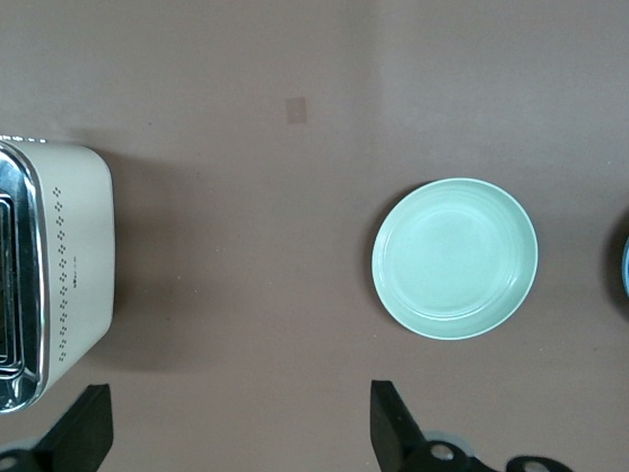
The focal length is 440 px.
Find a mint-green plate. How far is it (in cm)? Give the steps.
Pixel: (456, 247)
Opposite edges: (373, 259), (536, 259)
Apparent span = 536 - 373 = 163 px
Real span ~ 19.8 cm
Depth = focal length * real span / apparent span = 440 * 19.8 / 163 = 53.4 cm
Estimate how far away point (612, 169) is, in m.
0.528
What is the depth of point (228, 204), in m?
0.542
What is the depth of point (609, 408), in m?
0.572
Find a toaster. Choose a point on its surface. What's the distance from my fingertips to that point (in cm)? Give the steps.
Where the fingertips would meet: pixel (243, 392), depth ~ 16.4 cm
Toaster: pixel (10, 213), depth ~ 36.1 cm
Forward = object depth - fingertip depth = 36.1 - 16.4 = 19.7 cm
Right of the fingertips ~ -20.6 cm
Down from the fingertips ~ -7.3 cm
Total distance = sqrt(forward**2 + right**2 + down**2) = sqrt(19.7**2 + (-20.6)**2 + (-7.3)**2) = 29.4 cm
